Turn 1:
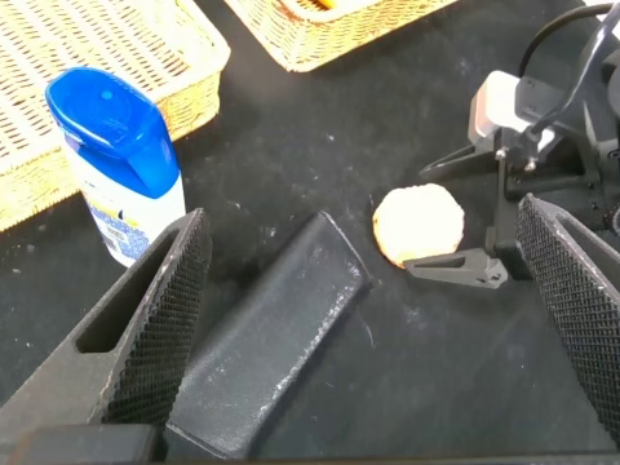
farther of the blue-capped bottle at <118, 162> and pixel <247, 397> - pixel <247, 397>
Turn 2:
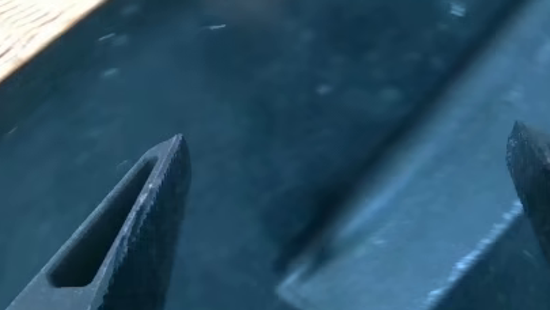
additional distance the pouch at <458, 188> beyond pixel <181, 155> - 6.1 cm
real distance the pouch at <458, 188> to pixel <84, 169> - 17.9 cm
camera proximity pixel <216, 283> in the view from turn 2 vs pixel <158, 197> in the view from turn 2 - pixel <158, 197> in the view from turn 2
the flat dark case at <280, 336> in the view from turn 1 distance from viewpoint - 28.4 cm
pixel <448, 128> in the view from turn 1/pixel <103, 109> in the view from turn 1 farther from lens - pixel <448, 128> in the view from turn 1
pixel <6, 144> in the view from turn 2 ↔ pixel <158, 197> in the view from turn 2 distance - 16.9 cm
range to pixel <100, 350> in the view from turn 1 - 7.9 cm
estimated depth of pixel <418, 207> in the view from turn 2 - 18.0 cm
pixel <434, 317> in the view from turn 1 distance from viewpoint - 35.9 cm
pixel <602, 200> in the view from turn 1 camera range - 24.8 cm
